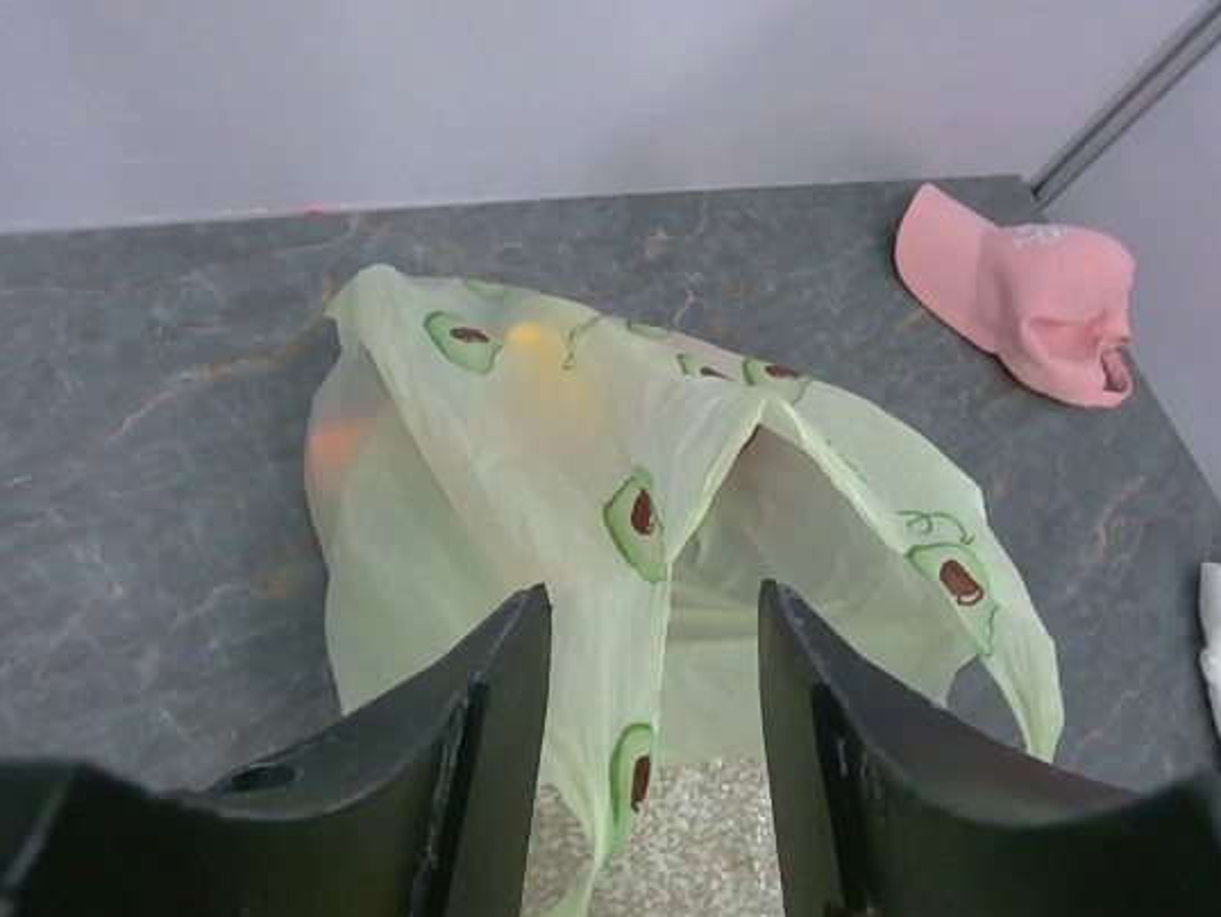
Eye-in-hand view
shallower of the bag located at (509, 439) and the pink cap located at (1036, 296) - The bag.
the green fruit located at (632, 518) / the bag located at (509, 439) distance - 8.2cm.
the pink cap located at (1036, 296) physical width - 12.3cm.
